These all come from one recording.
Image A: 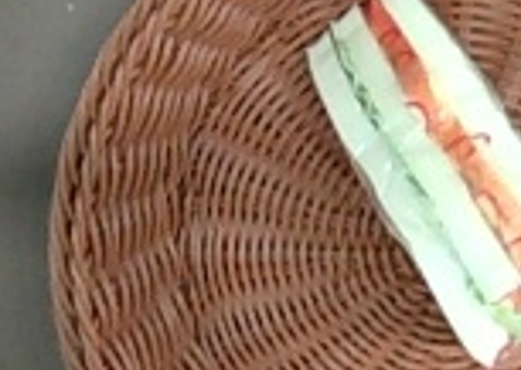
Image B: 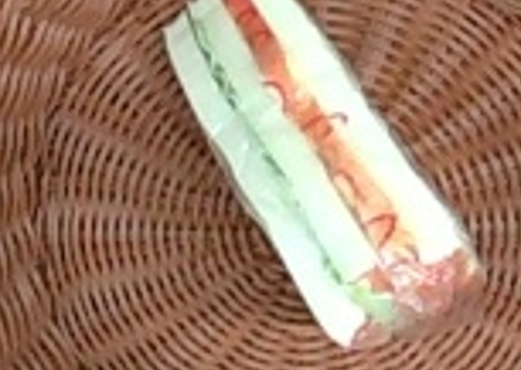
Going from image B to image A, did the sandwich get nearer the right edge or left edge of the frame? right edge
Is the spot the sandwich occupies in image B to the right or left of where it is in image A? left
